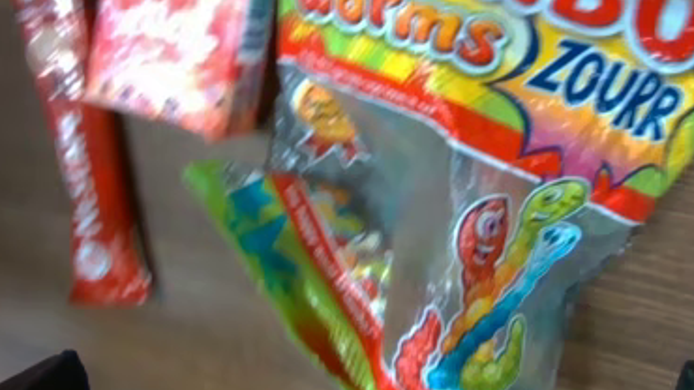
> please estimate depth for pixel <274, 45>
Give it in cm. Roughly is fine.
Close to 20 centimetres.
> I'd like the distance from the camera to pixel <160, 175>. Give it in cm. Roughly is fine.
Estimated at 24 centimetres.
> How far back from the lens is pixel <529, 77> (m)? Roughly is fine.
Roughly 0.14 metres from the viewpoint.
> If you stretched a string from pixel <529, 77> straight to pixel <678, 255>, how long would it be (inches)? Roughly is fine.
My estimate is 3 inches.
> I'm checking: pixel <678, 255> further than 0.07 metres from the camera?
Yes
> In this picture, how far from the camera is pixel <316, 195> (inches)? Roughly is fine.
Estimated at 7 inches.
